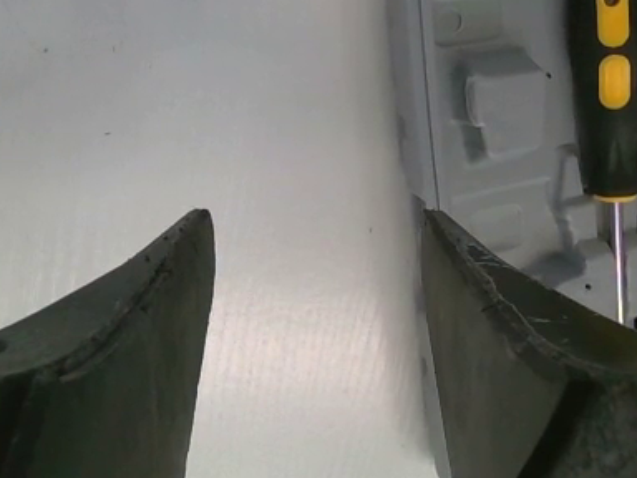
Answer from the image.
Suppose the image is mirrored across its vertical midline. Is the screwdriver at x=609, y=22 then left or right of centre? Return JSON.
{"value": "left"}

Nudging the screwdriver at x=609, y=22 sideways with fingers on its left side in the camera's view: toward the gripper or away from the gripper? Return JSON.
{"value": "away from the gripper"}

